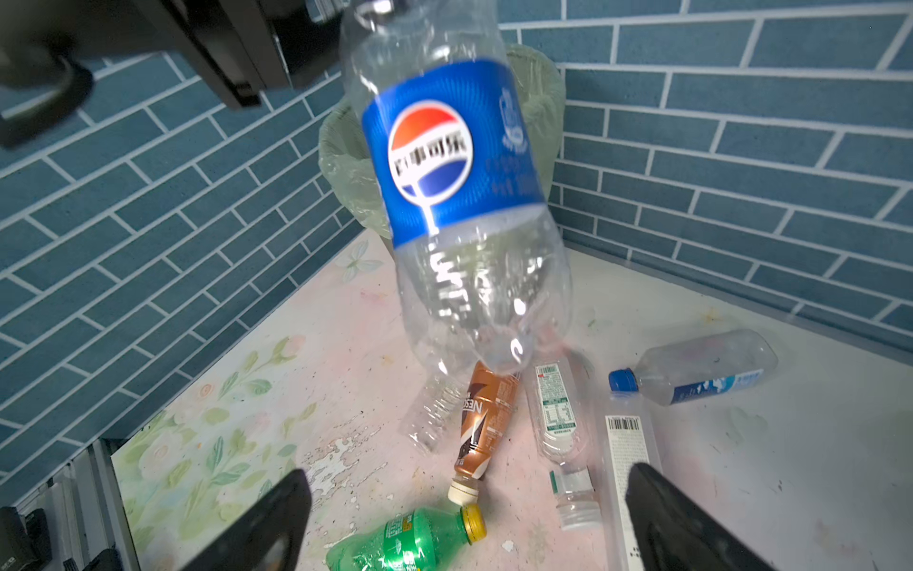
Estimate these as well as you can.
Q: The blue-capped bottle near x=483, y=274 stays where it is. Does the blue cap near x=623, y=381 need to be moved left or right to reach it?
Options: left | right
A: left
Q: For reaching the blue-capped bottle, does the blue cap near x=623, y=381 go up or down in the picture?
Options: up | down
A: up
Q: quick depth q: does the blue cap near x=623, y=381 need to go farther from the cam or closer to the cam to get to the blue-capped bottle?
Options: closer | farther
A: closer
